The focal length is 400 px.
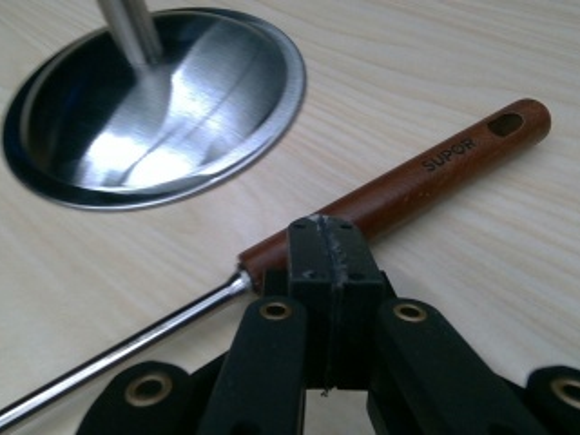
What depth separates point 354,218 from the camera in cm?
11.2

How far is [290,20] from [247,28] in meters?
0.029

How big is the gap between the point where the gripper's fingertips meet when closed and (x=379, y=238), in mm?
35

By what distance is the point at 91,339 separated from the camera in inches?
5.00

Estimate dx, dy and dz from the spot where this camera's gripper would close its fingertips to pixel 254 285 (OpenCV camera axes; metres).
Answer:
(-0.015, 0.011, -0.012)

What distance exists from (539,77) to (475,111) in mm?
38

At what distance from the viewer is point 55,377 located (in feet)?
0.397

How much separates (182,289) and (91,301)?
0.106 ft

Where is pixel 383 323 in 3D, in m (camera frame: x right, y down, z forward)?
(0.015, 0.018, 0.066)

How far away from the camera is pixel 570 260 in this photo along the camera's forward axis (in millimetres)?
129

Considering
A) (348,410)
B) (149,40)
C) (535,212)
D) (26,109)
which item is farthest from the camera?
(26,109)

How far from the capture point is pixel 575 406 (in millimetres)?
51

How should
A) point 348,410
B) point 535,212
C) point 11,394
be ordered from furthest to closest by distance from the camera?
point 535,212
point 11,394
point 348,410

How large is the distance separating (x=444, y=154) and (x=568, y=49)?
10.6cm

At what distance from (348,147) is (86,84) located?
0.134 m

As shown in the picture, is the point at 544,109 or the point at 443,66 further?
the point at 443,66

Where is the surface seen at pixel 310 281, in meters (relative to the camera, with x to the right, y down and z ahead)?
(0.004, 0.012, 0.074)

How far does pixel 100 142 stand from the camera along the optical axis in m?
0.175

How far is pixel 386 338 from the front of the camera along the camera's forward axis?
0.209ft

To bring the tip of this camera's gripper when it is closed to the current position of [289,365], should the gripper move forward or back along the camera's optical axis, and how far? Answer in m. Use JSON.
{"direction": "back", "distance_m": 0.056}

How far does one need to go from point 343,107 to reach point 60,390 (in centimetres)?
15.0

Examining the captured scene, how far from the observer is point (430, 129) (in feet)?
0.543

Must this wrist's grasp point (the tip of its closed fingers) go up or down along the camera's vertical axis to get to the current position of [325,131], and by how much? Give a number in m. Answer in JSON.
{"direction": "up", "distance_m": 0.044}

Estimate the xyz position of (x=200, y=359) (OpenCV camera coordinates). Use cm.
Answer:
(-2.8, 4.4, 12.1)

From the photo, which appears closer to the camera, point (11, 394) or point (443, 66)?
point (11, 394)

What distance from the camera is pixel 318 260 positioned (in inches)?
3.17

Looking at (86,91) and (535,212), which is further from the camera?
(86,91)
